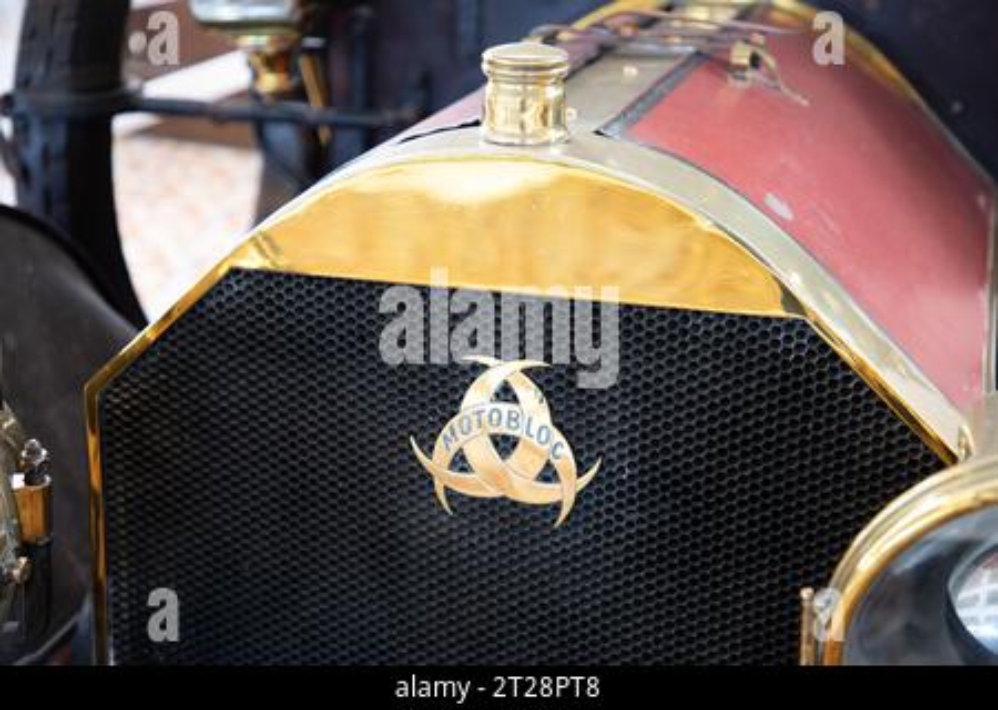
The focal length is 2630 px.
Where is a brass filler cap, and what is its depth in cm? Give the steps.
Position in the image: (524, 94)
Opposite edges: (522, 145), (526, 43)
Apparent span = sqrt((526 - 522)^2 + (145 - 43)^2) = 102 px
True span ≈ 6.6 cm
Depth = focal length * true span / apparent span = 2630 * 6.6 / 102 = 170.2 cm
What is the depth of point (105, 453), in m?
1.861
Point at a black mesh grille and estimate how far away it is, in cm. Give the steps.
Position in the image: (495, 577)
Opposite edges: (109, 491), (928, 471)
Apparent span = sqrt((928 - 109)^2 + (491 - 471)^2) = 819 px
True span ≈ 55.5 cm
Depth = focal length * true span / apparent span = 2630 * 55.5 / 819 = 178.2 cm
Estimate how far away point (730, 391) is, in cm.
169.8
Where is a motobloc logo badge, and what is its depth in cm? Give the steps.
Position in the image: (522, 453)
Opposite edges: (462, 407), (573, 500)
Apparent span = sqrt((573 - 462)^2 + (500 - 407)^2) = 145 px
True span ≈ 9.5 cm
Depth = focal length * true span / apparent span = 2630 * 9.5 / 145 = 172.3 cm
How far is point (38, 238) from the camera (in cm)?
214.4
